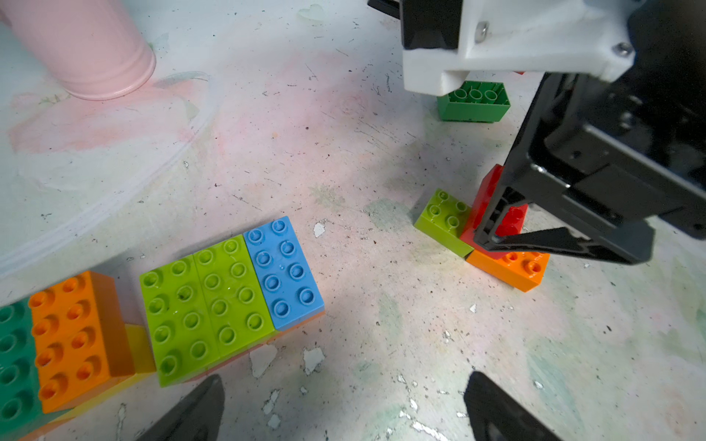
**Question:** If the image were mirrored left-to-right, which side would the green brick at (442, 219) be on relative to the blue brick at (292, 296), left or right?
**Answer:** left

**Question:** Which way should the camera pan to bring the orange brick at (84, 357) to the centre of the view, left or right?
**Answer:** left

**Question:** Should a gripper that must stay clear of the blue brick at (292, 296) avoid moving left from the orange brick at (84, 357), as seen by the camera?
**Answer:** no

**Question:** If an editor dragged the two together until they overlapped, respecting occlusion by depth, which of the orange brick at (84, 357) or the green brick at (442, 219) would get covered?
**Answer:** the green brick

